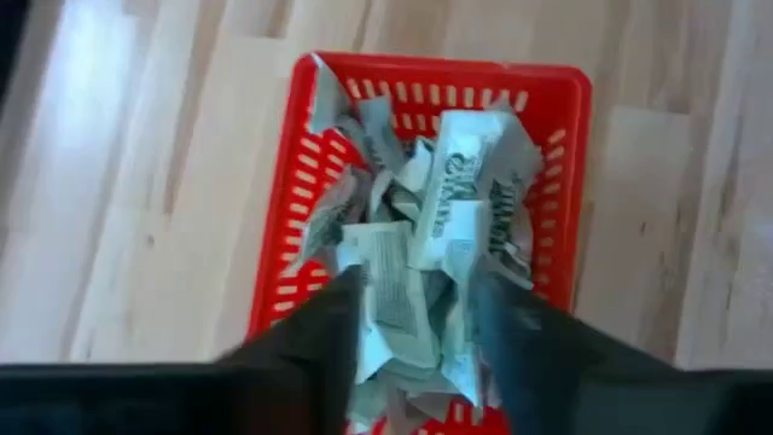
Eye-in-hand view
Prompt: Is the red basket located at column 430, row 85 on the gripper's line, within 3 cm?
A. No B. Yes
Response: A

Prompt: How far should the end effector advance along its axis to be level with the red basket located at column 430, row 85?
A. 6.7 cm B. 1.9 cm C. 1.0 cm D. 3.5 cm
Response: A

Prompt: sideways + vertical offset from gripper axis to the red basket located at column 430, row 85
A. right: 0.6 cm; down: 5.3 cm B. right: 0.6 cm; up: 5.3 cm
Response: B

